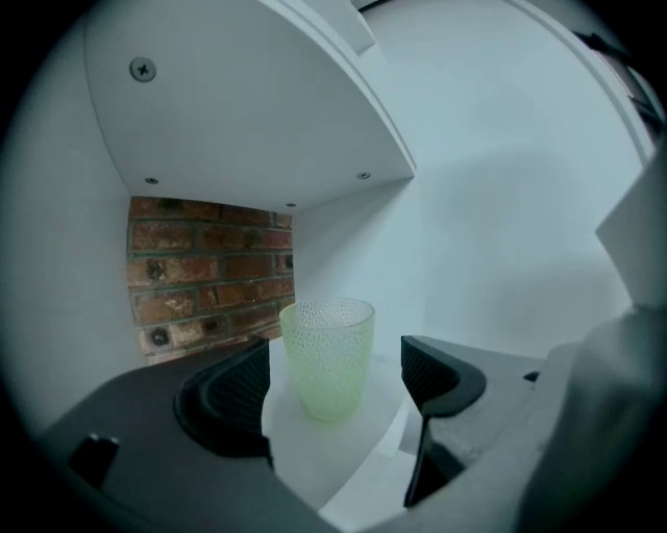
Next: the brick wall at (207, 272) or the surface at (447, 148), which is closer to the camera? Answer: The surface at (447, 148).
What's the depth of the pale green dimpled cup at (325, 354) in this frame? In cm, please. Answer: 9.3 cm.
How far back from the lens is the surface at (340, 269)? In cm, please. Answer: 22.4 cm.
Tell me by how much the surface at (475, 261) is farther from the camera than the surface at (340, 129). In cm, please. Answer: 4.0 cm.
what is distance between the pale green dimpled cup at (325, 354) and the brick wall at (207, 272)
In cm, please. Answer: 27.6 cm.
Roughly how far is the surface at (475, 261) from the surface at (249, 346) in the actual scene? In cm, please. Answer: 19.8 cm.
